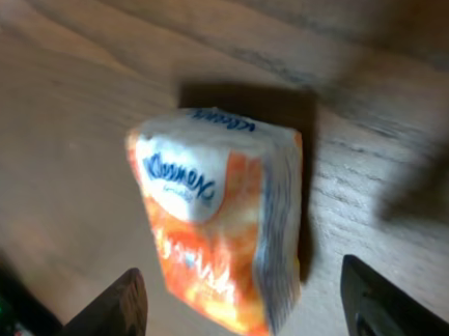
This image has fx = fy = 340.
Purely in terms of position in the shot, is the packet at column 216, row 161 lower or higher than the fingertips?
higher
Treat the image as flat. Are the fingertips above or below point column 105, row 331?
above
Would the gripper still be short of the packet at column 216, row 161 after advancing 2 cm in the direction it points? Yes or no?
no
